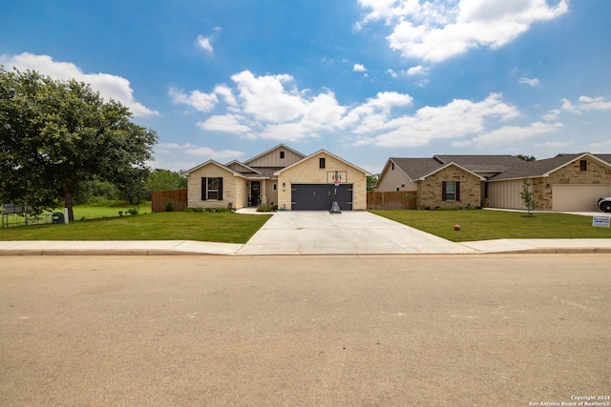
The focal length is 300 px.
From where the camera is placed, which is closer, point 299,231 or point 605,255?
point 605,255

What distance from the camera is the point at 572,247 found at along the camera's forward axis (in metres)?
8.87

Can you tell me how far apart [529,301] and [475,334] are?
1.78m

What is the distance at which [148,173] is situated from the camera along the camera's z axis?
66.5ft

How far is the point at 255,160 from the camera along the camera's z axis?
33.3 meters

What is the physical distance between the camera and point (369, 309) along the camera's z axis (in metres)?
4.27

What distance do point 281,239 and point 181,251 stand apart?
3.55 m

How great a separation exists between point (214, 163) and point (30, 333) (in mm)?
23002

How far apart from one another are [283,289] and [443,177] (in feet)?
87.6

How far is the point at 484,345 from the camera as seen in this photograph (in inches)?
126

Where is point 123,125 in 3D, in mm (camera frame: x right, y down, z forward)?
(-11688, -5031, 19406)

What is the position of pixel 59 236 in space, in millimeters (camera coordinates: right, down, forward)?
(-8790, 1195, 10797)

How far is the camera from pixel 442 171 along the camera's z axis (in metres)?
28.0

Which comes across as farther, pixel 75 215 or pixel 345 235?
pixel 75 215

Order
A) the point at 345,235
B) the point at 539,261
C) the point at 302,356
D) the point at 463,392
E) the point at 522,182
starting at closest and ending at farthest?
the point at 463,392 → the point at 302,356 → the point at 539,261 → the point at 345,235 → the point at 522,182

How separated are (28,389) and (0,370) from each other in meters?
0.59

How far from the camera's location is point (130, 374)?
272 cm

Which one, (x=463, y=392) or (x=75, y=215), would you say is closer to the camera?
(x=463, y=392)

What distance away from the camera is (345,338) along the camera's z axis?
3379mm

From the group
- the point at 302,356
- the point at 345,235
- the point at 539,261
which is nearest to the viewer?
the point at 302,356

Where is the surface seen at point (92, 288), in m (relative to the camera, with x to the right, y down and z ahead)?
(-3.75, 1.49, 5.31)

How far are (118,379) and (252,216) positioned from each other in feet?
57.0

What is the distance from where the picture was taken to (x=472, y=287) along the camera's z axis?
5.32 meters
